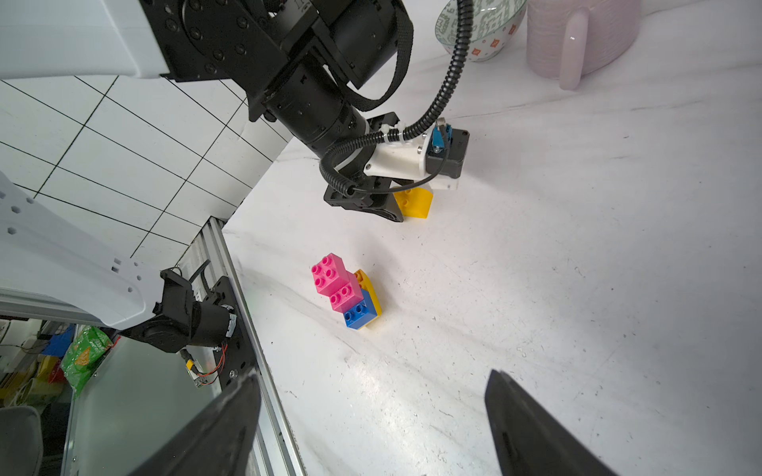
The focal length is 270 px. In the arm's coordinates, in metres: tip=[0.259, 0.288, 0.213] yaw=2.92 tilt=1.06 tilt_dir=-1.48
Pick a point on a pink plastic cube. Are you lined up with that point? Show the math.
Pink plastic cube: at (329, 271)
Where the gripper would land if lowered straight down: (474, 398)
Error right in the picture ~ -0.117 m
Error up in the picture ~ 0.109 m
Picture right, in the arm's axes = (cos(yaw), sin(yaw)) = (cos(2.92), sin(2.92)) = (-0.976, 0.220)
Picture up, in the arm's axes = (-sin(yaw), cos(yaw)) = (-0.220, -0.976)
Move = error right * picture right + error up * picture up = -0.117 * (-0.976, 0.220) + 0.109 * (-0.220, -0.976) = (0.090, -0.132) m
Goal = tip + move = (0.259, 0.288) + (0.090, -0.132) = (0.349, 0.156) m
Length of the move = sqrt(0.090**2 + (-0.132)**2) = 0.160 m
Lined up (within 0.02 m)? 0.160 >= 0.02, so no
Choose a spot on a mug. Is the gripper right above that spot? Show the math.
Mug: at (580, 33)
Where the gripper would land if lowered straight down: (474, 398)
Error right in the picture ~ 0.158 m
Error up in the picture ~ 0.273 m
Picture right, in the arm's axes = (cos(yaw), sin(yaw)) = (cos(2.92), sin(2.92)) = (-0.976, 0.220)
Picture up, in the arm's axes = (-sin(yaw), cos(yaw)) = (-0.220, -0.976)
Move = error right * picture right + error up * picture up = 0.158 * (-0.976, 0.220) + 0.273 * (-0.220, -0.976) = (-0.214, -0.232) m
Goal = tip + move = (0.259, 0.288) + (-0.214, -0.232) = (0.045, 0.056) m
Length of the move = sqrt((-0.214)**2 + (-0.232)**2) = 0.316 m
Lined up (within 0.02 m)? 0.316 >= 0.02, so no
